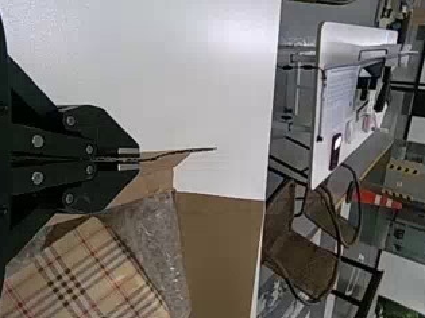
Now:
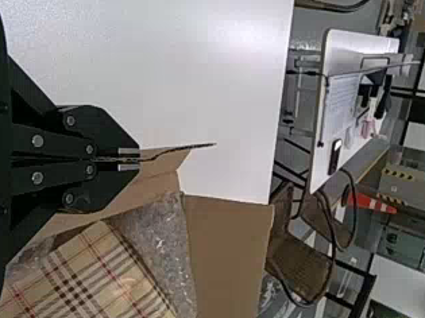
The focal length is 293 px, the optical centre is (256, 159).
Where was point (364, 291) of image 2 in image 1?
[372, 288]
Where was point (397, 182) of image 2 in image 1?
[402, 177]
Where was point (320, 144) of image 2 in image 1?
[319, 139]
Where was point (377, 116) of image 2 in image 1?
[377, 109]
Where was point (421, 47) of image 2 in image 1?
[422, 41]
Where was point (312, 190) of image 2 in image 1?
[313, 186]
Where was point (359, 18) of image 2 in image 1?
[356, 12]
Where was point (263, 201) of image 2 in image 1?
[259, 197]
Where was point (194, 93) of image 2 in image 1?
[179, 85]
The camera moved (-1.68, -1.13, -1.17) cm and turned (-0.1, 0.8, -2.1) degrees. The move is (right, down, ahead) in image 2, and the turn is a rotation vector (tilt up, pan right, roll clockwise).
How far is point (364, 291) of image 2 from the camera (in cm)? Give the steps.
Match in image 1: (372, 288)
Lens distortion: small
Without the rotation = (372, 288) rotated by (0.1, -0.8, 2.1) degrees = (362, 291)
Parallax in x = 362 - 364 = -2 px, too small to triangulate
Depth by eye: about 185.0 cm
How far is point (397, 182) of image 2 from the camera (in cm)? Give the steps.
Match in image 1: (402, 177)
Lens distortion: small
Without the rotation = (402, 177) rotated by (0.1, -0.8, 2.1) degrees = (396, 182)
Parallax in x = 396 - 397 = -1 px, too small to triangulate
Depth by eye: about 756.4 cm
